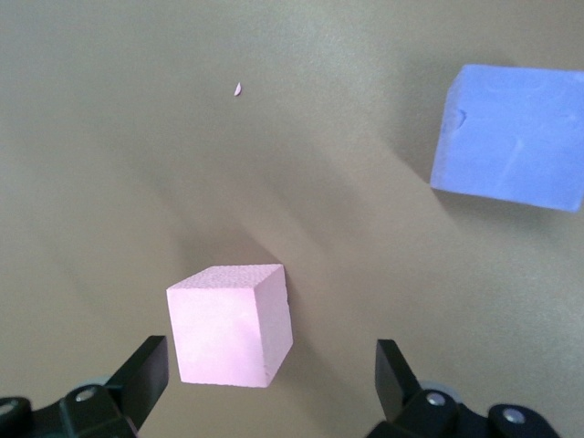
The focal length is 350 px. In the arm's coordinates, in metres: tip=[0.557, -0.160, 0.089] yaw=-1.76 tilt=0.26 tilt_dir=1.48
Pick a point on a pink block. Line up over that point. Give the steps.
Pink block: at (230, 312)
Spot straight below the gripper: (314, 293)
Gap right in the image ≈ -0.039 m
Gap up in the image ≈ 0.005 m (as if seen from straight overhead; perspective puts the point's pixel below the landing spot)
Image right, in the arm's axes = (cos(yaw), sin(yaw)) = (cos(-1.76), sin(-1.76)) = (-0.188, -0.982)
Image up, in the arm's axes = (-sin(yaw), cos(yaw)) = (0.982, -0.188)
Move = gap right × image right + gap up × image up = -0.039 × (-0.188, -0.982) + 0.005 × (0.982, -0.188) = (0.012, 0.037) m
Goal = tip + move = (0.557, -0.160) + (0.012, 0.037) = (0.569, -0.123) m
Length of the move = √(0.012² + 0.037²) = 0.039 m
Lined up before the move (within 0.02 m)? 0.039 ≥ 0.02, so no
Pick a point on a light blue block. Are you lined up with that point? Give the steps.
Light blue block: at (512, 140)
Spot straight below the gripper: (314, 293)
Gap right in the image ≈ 0.105 m
Gap up in the image ≈ 0.097 m
Image right, in the arm's axes = (cos(yaw), sin(yaw)) = (cos(-1.76), sin(-1.76)) = (-0.188, -0.982)
Image up, in the arm's axes = (-sin(yaw), cos(yaw)) = (0.982, -0.188)
Move = gap right × image right + gap up × image up = 0.105 × (-0.188, -0.982) + 0.097 × (0.982, -0.188) = (0.076, -0.121) m
Goal = tip + move = (0.557, -0.160) + (0.076, -0.121) = (0.633, -0.281) m
Length of the move = √(0.076² + (-0.121)²) = 0.143 m
Lined up (within 0.02 m)? 0.143 ≥ 0.02, so no
